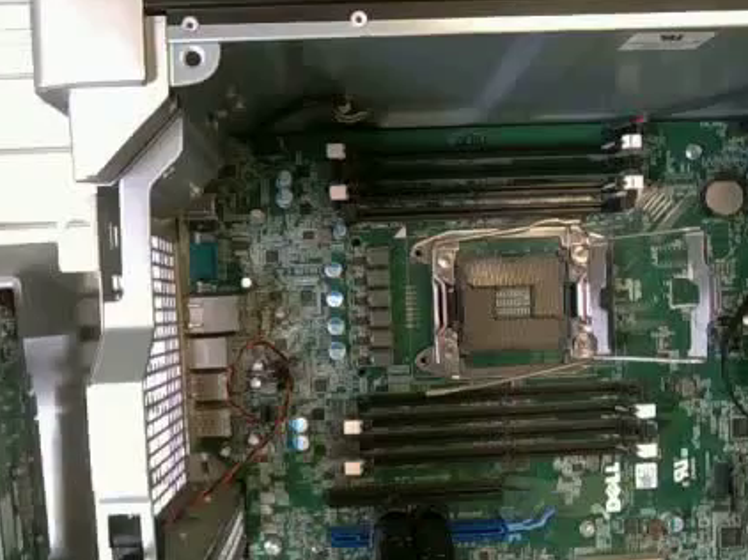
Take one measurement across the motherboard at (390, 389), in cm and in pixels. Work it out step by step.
True size ≈ 26.8 cm
Edges: (208, 392), (722, 384)
Size in the image = sqrt((722 - 208)^2 + (392 - 384)^2) = 514 px
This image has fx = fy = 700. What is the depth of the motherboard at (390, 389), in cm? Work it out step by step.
Depth = focal length * true size / size in the image = 700 * 26.8 / 514 = 36.5 cm
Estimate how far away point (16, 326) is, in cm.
32.8
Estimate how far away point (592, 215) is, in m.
0.363
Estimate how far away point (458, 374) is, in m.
0.363
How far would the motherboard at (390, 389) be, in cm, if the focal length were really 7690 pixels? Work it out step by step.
Depth = focal length * true size / size in the image = 7690 * 26.8 / 514 = 401.0 cm
